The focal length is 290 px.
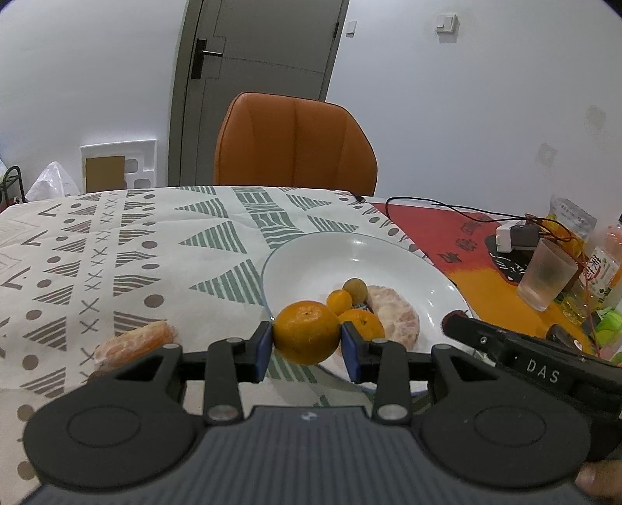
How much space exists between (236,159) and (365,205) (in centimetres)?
31.3

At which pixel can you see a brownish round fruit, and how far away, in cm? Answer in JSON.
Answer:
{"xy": [356, 289], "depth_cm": 26.6}

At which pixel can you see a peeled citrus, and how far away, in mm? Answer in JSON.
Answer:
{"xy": [393, 315], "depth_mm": 253}

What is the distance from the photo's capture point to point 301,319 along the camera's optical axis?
0.141 metres

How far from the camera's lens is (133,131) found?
122.7 cm

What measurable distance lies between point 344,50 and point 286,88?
40.9 cm

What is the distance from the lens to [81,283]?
213 millimetres

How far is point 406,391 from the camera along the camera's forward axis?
0.223 ft

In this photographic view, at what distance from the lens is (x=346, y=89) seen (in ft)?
4.414

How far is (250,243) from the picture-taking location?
332 mm

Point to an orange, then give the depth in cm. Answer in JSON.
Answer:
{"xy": [307, 334], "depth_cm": 13.7}

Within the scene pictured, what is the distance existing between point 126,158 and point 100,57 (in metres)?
0.613

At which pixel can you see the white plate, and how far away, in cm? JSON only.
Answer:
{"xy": [389, 249], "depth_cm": 32.3}

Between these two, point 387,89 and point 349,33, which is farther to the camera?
point 349,33

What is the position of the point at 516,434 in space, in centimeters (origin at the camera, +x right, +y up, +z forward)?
(4.5, -3.8, 4.2)

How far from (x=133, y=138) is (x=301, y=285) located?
150.4 centimetres

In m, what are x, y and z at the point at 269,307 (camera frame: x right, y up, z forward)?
(-0.028, -0.034, 0.206)

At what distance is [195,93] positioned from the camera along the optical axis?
1253 mm

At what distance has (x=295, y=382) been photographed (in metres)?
0.198

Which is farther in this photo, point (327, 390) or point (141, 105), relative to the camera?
point (141, 105)

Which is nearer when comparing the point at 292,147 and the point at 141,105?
the point at 292,147

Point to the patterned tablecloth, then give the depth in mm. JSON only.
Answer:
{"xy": [117, 249], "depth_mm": 269}
